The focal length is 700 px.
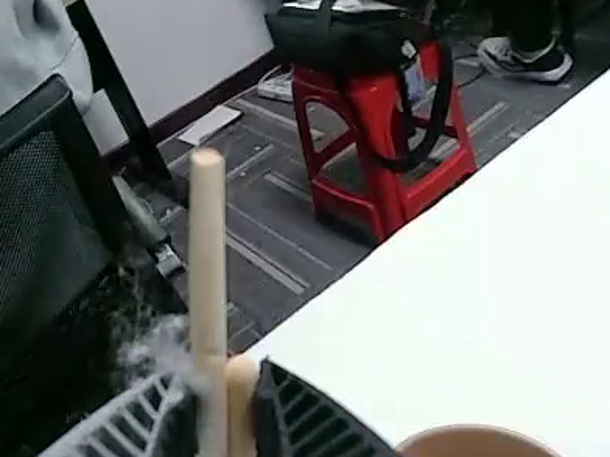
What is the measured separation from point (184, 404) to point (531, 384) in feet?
1.190

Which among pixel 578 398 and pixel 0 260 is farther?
pixel 0 260

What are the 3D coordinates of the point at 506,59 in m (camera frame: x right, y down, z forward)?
(0.554, -0.466, 2.020)

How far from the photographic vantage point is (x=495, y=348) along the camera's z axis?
1.516 ft

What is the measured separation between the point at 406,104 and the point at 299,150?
601mm

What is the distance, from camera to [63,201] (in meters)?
0.680

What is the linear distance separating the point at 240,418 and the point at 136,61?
210.6 centimetres

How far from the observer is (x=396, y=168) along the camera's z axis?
5.035 feet

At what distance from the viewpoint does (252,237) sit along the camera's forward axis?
181.2cm

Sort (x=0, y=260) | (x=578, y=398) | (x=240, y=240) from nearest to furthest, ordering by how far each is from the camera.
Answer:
(x=578, y=398) → (x=0, y=260) → (x=240, y=240)

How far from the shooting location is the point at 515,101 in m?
1.916

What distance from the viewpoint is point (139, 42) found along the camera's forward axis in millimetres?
2084

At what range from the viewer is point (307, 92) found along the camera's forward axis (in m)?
1.531

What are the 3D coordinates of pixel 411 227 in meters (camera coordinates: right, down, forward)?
(0.085, 0.000, 0.571)

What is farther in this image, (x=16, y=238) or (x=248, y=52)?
(x=248, y=52)

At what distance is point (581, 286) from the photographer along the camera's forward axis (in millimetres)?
476

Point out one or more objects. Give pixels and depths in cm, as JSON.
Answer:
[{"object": "red stool", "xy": [386, 140], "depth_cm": 150.0}]
